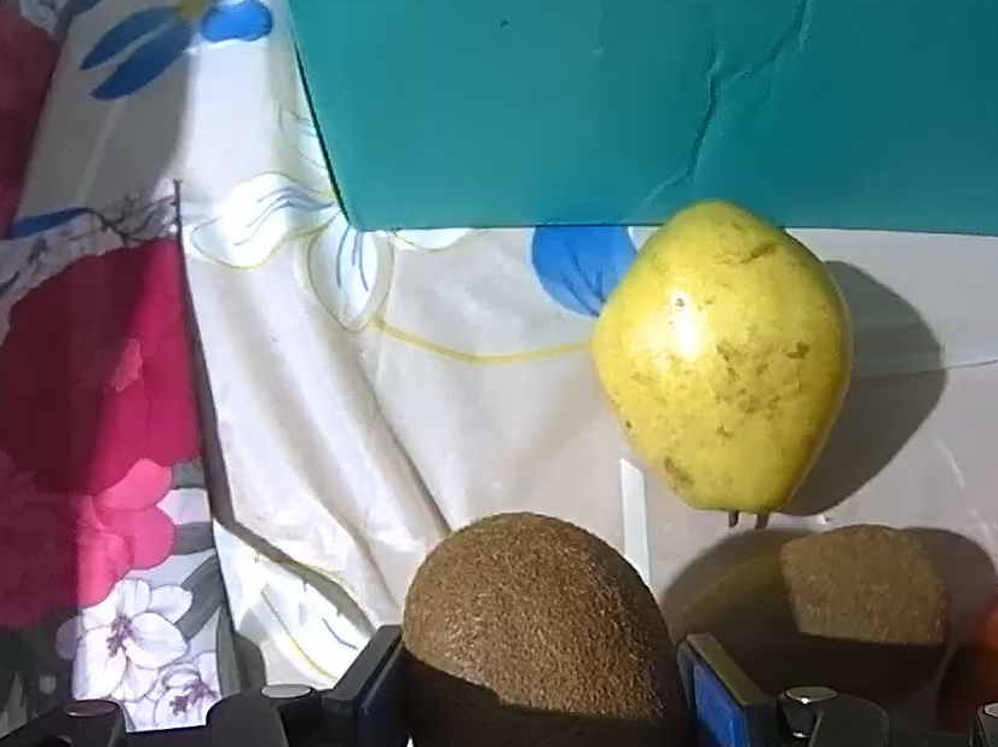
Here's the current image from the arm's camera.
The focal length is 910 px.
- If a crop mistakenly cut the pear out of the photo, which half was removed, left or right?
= right
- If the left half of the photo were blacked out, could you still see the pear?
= yes
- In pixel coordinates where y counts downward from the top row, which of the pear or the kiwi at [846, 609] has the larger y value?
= the kiwi
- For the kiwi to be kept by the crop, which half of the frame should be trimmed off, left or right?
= left
